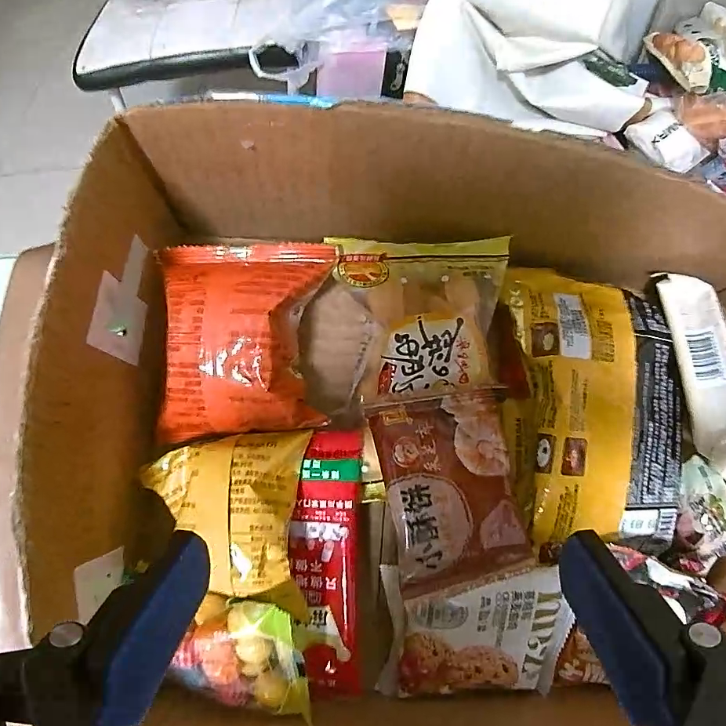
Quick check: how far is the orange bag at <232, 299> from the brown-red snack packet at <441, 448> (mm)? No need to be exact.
approx. 103 mm
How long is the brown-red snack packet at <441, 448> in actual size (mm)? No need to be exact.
approx. 80 mm
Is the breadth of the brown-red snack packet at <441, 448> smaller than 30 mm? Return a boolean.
false
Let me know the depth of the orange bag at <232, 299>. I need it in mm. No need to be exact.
approx. 181 mm
